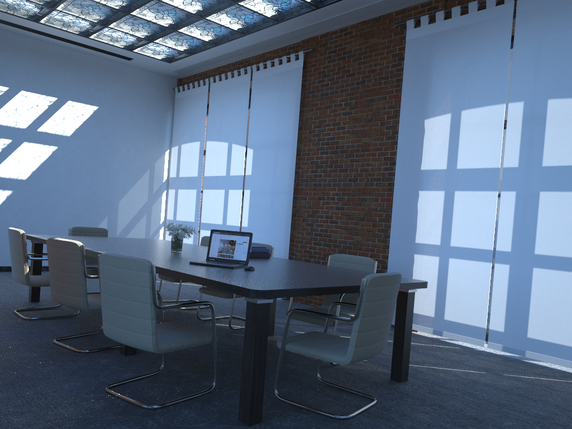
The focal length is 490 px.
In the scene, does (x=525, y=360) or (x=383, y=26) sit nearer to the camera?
(x=525, y=360)

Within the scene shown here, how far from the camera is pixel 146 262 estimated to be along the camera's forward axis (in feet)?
9.51

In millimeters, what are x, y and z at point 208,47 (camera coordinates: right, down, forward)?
(-1303, -3128, 8278)

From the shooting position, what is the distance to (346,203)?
6831mm

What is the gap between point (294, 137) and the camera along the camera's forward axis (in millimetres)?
7537

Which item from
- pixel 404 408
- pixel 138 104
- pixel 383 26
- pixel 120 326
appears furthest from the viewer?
pixel 138 104

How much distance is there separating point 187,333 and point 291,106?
16.6 feet

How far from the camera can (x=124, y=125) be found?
962cm

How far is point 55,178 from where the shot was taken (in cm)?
882

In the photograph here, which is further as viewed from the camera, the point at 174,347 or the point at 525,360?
the point at 525,360

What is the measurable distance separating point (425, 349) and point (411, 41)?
3.69m

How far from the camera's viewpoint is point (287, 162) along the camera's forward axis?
7627mm

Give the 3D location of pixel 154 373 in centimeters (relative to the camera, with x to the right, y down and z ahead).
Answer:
(-96, 102, 363)

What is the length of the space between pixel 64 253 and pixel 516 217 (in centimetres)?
430

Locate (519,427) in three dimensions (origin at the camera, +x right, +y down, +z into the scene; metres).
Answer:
(1.50, 1.24, 3.18)

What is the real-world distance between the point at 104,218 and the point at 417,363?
6976 millimetres

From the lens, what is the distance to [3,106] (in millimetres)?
8204

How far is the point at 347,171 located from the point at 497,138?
2.13m

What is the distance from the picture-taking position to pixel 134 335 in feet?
9.87

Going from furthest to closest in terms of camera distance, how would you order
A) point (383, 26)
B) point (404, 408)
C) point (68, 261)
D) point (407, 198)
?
point (383, 26) > point (407, 198) > point (68, 261) > point (404, 408)

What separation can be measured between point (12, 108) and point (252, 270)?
21.9ft

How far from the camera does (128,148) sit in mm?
9711

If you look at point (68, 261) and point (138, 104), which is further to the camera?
point (138, 104)
